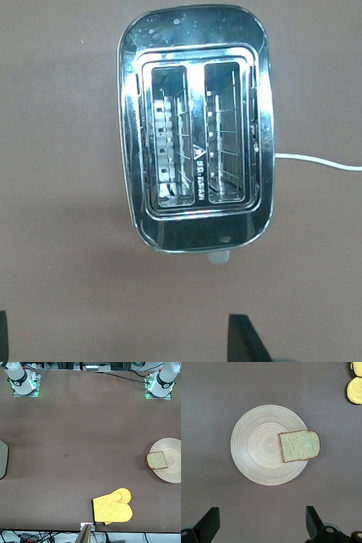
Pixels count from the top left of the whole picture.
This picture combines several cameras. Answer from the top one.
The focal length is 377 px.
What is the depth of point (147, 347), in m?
0.608
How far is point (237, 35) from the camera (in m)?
0.361
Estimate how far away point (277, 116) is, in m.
0.556
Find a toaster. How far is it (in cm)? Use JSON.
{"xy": [194, 126], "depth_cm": 37.5}
